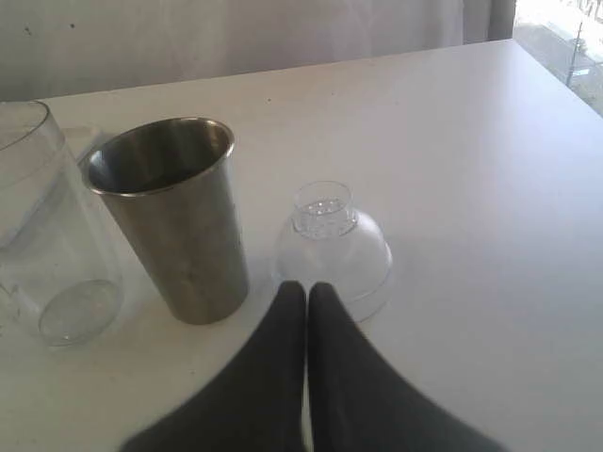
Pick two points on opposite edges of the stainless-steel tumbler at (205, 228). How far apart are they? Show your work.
Actual size ≈ 14.1 cm
Opposite edges: (139, 127), (248, 293)
Size in the image = √((248 − 139)² + (293 − 127)²) = 199 px
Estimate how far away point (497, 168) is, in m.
0.444
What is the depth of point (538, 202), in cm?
39.6
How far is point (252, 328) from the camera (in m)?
0.328
